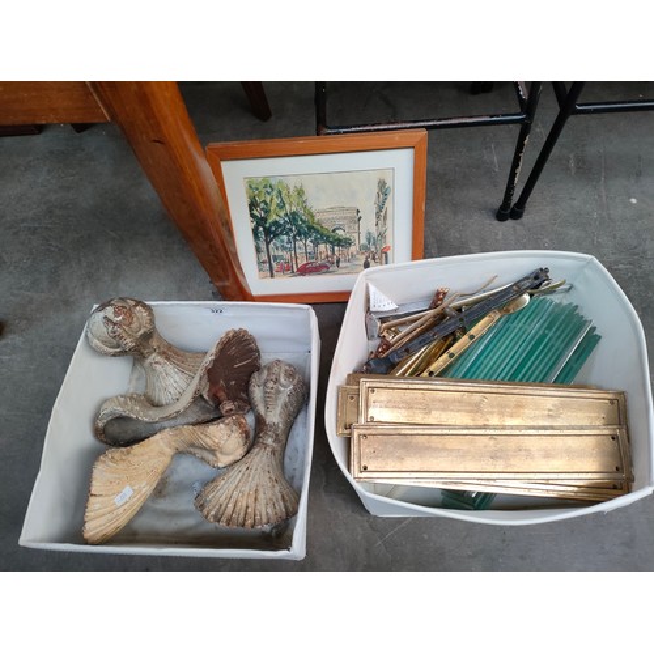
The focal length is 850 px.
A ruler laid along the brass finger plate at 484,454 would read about 12 inches.
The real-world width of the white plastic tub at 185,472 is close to 14 inches.
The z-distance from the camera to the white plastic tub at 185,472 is 42 inches.
